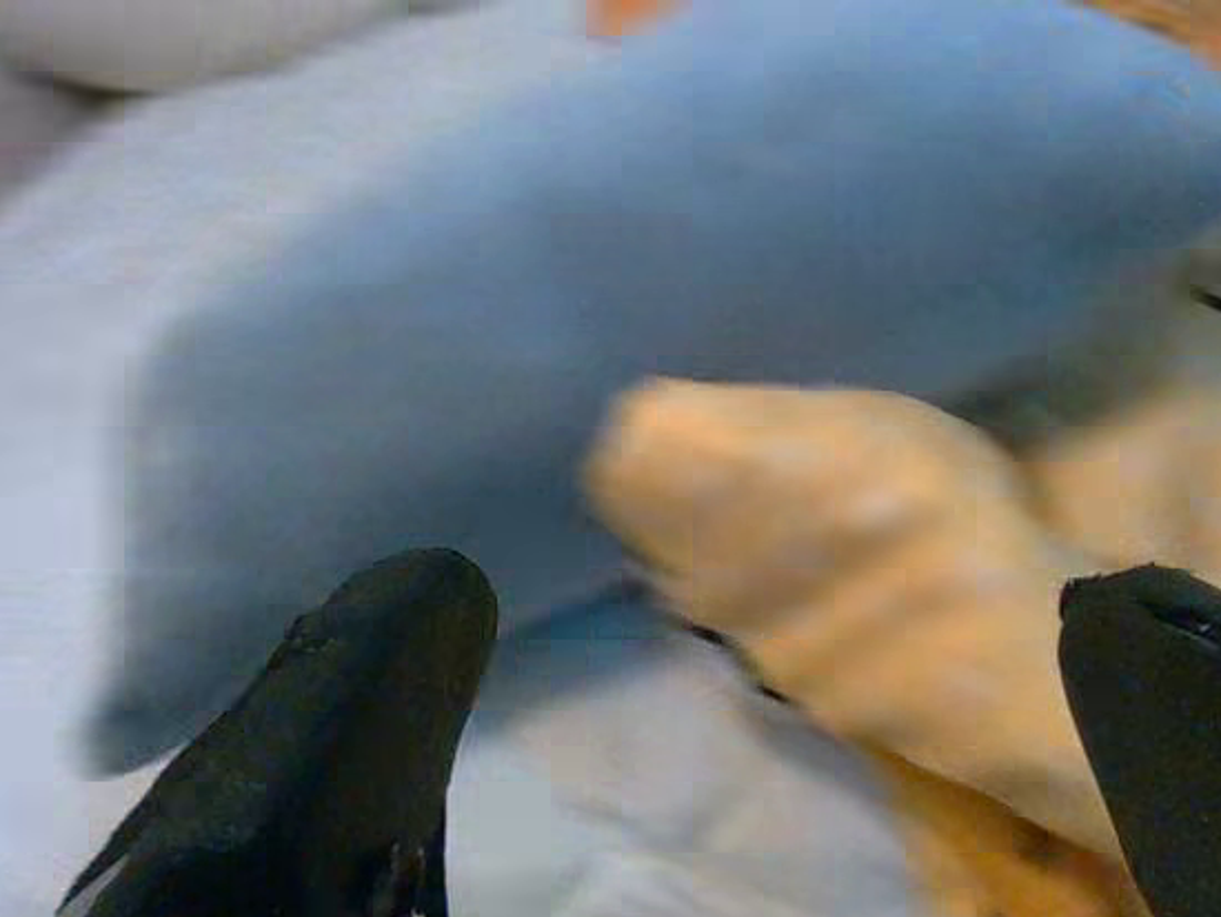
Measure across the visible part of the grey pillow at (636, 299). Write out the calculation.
True size ≈ 34.0 cm
Opposite edges: (125, 563), (1147, 36)
Size in the image = √((1147 - 125)² + (563 - 36)²) = 1150 px
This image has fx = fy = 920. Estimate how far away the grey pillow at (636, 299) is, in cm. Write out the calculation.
Distance from the camera = focal length · true size / size in the image = 920 · 34.0 / 1150 = 27.2 cm
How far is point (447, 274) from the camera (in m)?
0.269
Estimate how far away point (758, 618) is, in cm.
25.4
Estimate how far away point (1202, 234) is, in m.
0.263
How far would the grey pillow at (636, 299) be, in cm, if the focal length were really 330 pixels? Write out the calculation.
Distance from the camera = focal length · true size / size in the image = 330 · 34.0 / 1150 = 9.8 cm
